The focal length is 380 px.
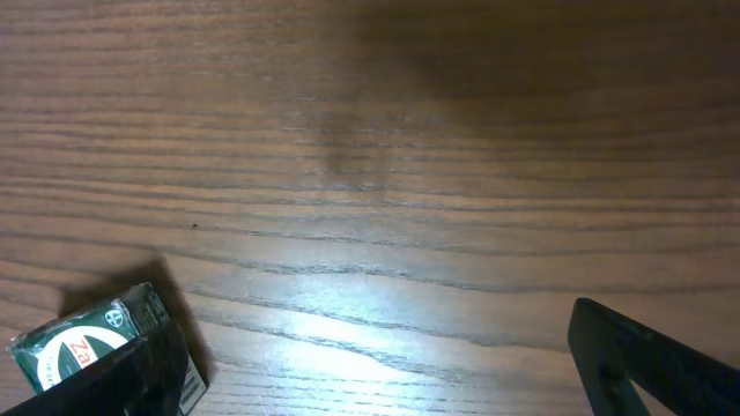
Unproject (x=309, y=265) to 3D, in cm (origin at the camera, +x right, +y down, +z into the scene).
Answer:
(-2.7, 2.7, 17.4)

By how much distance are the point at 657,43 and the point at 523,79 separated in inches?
2.02

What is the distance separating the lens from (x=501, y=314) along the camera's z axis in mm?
168

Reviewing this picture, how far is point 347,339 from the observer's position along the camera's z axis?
0.584ft

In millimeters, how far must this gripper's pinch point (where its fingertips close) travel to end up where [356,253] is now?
77

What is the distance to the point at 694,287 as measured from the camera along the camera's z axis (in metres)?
0.157

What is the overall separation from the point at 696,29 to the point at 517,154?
79mm

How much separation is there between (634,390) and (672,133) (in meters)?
0.125

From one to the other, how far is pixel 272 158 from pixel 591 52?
13.9cm

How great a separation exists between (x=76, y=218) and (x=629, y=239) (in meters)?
0.256

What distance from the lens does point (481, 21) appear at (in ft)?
0.492

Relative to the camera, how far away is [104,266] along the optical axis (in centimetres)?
18.6

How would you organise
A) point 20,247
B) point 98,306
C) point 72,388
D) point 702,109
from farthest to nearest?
1. point 20,247
2. point 98,306
3. point 702,109
4. point 72,388

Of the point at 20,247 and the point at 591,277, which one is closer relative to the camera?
the point at 591,277

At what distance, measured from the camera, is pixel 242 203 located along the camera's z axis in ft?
0.569

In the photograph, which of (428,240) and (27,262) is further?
(27,262)

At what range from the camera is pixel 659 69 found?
0.146 m

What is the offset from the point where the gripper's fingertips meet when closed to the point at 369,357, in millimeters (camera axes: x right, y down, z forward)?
(2, 37, 83)

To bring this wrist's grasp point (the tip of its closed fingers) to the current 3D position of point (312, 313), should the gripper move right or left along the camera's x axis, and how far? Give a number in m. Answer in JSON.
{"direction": "left", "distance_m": 0.025}

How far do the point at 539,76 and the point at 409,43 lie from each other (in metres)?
0.054

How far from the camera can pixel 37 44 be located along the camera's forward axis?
17.2 cm

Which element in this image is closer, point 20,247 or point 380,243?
point 380,243

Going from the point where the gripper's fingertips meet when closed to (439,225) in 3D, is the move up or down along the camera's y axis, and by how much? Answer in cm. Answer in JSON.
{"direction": "up", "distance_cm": 2.6}

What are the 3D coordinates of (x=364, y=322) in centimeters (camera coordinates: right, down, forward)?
(-0.1, 5.5, 17.6)

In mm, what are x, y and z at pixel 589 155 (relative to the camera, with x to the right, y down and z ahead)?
(91, -21, 153)

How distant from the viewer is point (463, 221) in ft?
0.536

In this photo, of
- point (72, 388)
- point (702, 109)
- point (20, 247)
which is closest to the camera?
point (72, 388)
